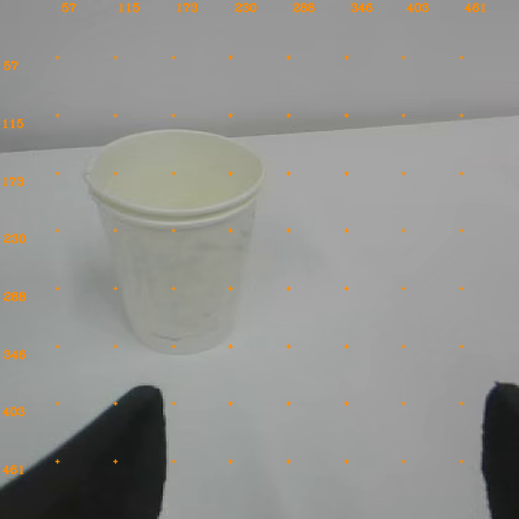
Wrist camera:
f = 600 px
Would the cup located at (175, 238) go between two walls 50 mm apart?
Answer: No
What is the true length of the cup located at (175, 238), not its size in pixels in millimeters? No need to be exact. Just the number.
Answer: 101
